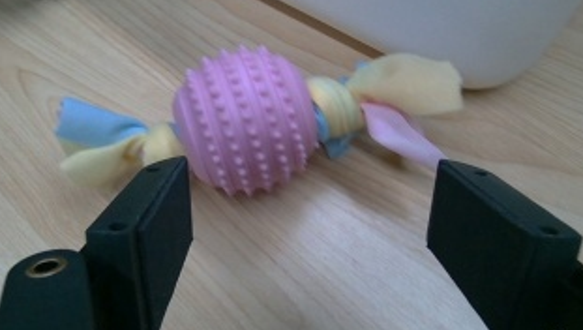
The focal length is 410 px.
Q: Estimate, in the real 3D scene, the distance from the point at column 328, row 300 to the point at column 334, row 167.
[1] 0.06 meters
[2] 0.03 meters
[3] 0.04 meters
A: [1] 0.06 meters
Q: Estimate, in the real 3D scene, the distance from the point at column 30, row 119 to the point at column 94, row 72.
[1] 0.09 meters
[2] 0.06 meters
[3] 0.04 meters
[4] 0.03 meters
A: [3] 0.04 meters
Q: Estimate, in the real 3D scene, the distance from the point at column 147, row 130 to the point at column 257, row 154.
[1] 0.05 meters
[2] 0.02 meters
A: [1] 0.05 meters
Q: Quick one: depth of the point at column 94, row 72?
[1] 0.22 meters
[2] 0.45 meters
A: [1] 0.22 meters
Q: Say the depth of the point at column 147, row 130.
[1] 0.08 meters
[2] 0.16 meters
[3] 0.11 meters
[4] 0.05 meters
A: [2] 0.16 meters
